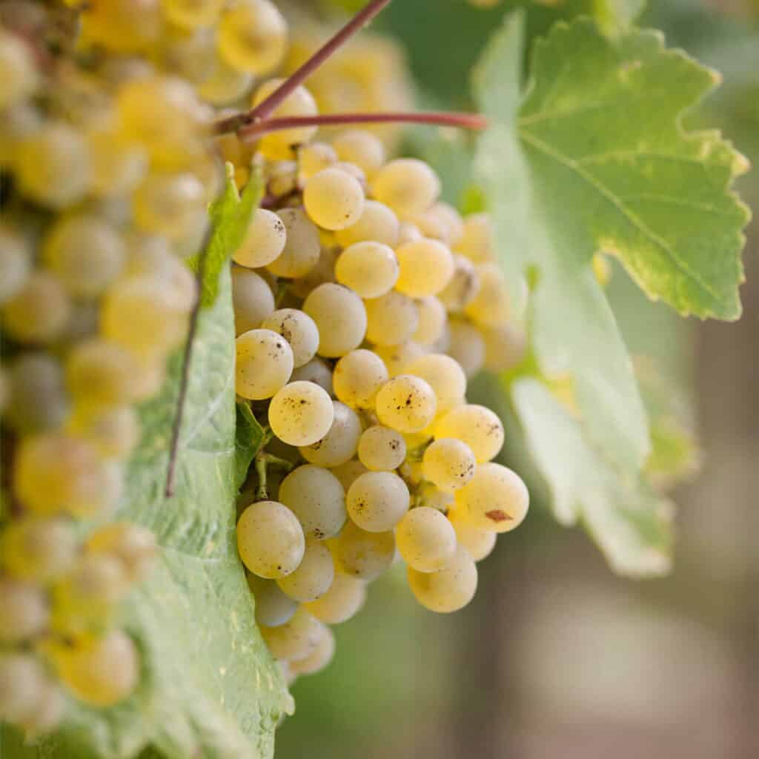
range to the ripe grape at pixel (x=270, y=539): 0.27 m.
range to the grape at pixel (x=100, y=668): 0.22 m.
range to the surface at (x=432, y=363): 0.30 m.
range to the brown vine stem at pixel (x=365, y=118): 0.29 m.
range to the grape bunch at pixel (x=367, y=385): 0.29 m.
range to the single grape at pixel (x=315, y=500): 0.28 m.
